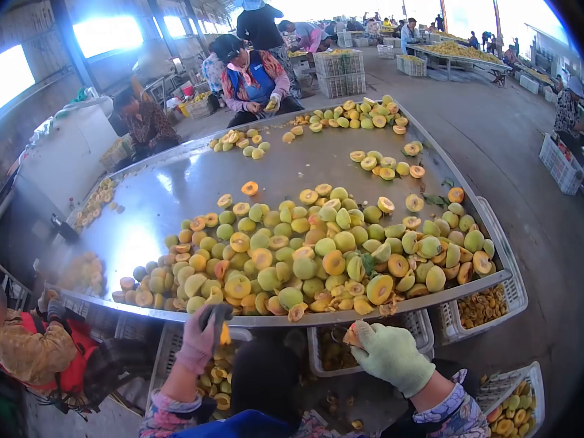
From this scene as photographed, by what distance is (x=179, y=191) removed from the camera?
4.304 ft

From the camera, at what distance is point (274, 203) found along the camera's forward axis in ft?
2.521

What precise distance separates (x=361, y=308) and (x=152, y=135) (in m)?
1.830

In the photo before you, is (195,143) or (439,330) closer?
(439,330)

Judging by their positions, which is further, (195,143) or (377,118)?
(195,143)

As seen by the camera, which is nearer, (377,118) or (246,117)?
(377,118)

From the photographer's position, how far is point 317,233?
0.595 m

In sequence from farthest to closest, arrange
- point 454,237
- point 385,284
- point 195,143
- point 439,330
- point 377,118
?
1. point 195,143
2. point 377,118
3. point 439,330
4. point 454,237
5. point 385,284

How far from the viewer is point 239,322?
46.3cm

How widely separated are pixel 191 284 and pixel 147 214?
757mm

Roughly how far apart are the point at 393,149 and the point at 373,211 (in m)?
0.387

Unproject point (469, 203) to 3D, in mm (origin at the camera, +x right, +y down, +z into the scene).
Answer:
(557, -46, 535)

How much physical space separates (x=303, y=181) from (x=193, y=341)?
2.069 ft

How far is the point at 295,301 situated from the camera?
0.453m

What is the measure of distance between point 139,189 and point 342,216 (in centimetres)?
124.9

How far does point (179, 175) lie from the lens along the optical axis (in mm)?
1266

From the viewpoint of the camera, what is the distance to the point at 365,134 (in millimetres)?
940

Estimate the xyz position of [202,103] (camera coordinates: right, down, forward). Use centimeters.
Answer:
(-130.1, -170.4, 278.7)

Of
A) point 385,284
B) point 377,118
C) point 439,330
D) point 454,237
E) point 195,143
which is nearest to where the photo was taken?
point 385,284

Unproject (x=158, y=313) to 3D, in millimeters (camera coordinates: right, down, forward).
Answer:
(-378, 275, 519)

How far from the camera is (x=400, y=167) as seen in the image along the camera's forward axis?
28.41 inches

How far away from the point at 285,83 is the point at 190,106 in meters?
2.241

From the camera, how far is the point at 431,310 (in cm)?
69.9
